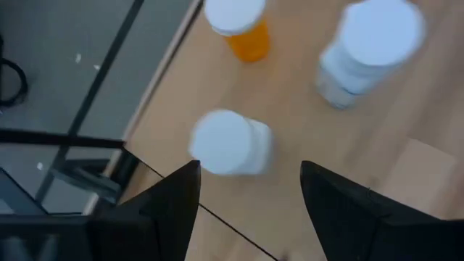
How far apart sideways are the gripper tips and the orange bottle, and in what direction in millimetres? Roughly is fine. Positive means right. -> -10
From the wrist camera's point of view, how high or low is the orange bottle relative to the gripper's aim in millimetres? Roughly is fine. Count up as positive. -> +77
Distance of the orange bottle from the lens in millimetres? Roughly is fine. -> 167
